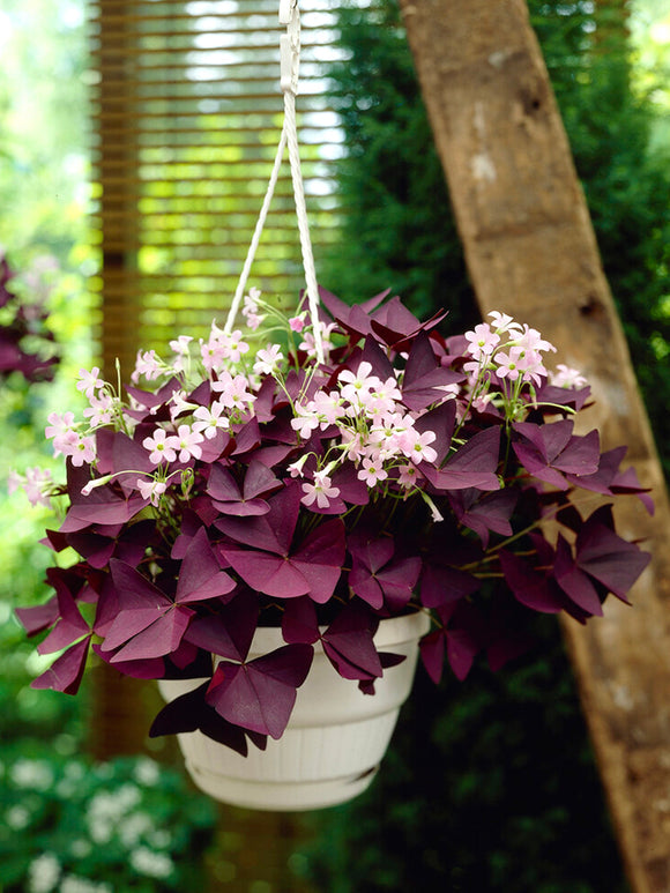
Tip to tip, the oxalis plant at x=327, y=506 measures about 0.476 m.
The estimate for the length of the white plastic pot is 0.223 m.
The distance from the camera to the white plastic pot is 0.921 m.
